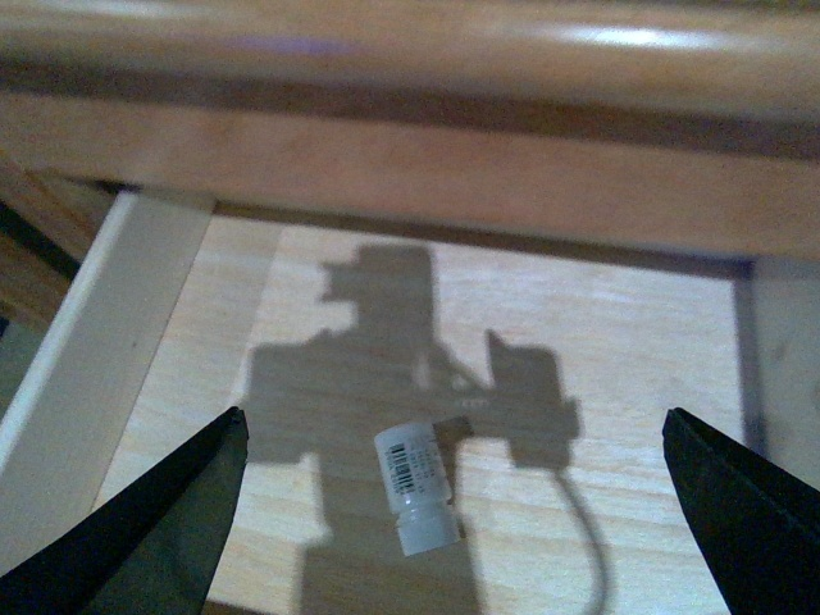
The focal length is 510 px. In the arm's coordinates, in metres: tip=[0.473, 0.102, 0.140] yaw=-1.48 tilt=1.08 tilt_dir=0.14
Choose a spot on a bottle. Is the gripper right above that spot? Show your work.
Bottle: pixel (415, 487)
Where the gripper would land: (458, 537)
Offset right in the image ~ -0.018 m
Offset up in the image ~ 0.021 m
Image right, in the arm's axes = (cos(yaw), sin(yaw)) = (cos(-1.48), sin(-1.48)) = (0.091, -0.996)
Image up, in the arm's axes = (-sin(yaw), cos(yaw)) = (0.996, 0.091)
Move = offset right * image right + offset up * image up = -0.018 * (0.091, -0.996) + 0.021 * (0.996, 0.091) = (0.019, 0.020) m
New position = tip + move = (0.473, 0.102) + (0.019, 0.020) = (0.492, 0.122) m
Distance to move = sqrt(0.019**2 + 0.020**2) = 0.028 m
Lined up (within 0.02 m)? 0.028 >= 0.02, so no
